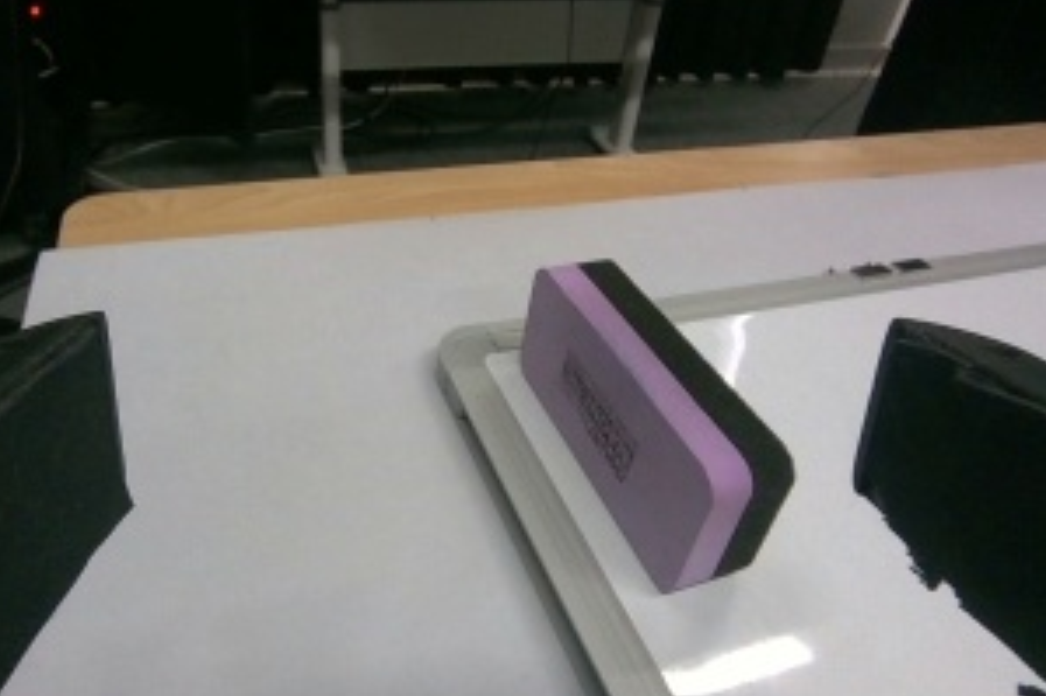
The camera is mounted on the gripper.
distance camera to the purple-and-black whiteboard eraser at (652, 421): 8.5 in
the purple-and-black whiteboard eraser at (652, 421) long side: 4.3 in
